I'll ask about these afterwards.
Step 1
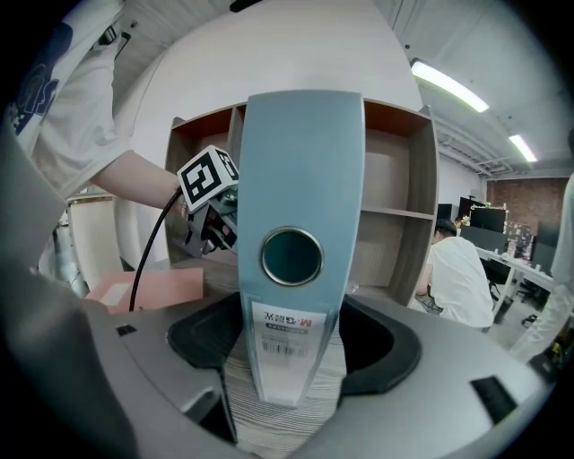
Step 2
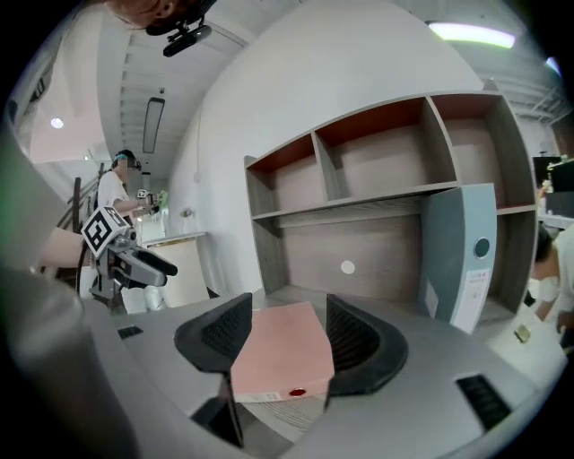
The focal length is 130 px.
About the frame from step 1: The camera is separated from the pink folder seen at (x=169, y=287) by 0.27 meters.
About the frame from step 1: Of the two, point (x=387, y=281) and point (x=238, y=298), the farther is point (x=387, y=281).
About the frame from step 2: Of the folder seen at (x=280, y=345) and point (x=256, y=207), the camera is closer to the folder seen at (x=280, y=345).
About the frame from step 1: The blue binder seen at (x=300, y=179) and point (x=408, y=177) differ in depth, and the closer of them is the blue binder seen at (x=300, y=179).
